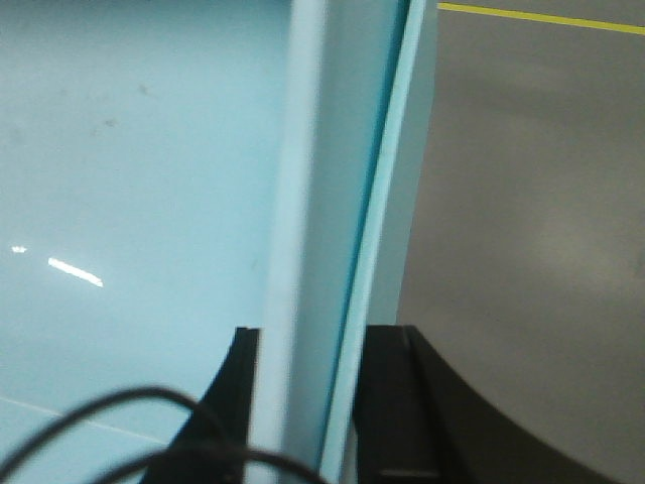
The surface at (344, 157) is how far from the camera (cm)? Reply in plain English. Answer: Looking through the camera, the surface at (344, 157) is about 9.7 cm away.
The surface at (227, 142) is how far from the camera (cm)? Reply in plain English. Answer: Looking through the camera, the surface at (227, 142) is about 18.7 cm away.
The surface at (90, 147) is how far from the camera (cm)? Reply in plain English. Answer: Looking through the camera, the surface at (90, 147) is about 20.2 cm away.
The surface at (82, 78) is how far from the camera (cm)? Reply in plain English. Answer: Looking through the camera, the surface at (82, 78) is about 20.1 cm away.
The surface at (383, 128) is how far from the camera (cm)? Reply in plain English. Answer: Looking through the camera, the surface at (383, 128) is about 12.5 cm away.
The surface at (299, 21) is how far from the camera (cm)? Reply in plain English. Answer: Looking through the camera, the surface at (299, 21) is about 7.1 cm away.
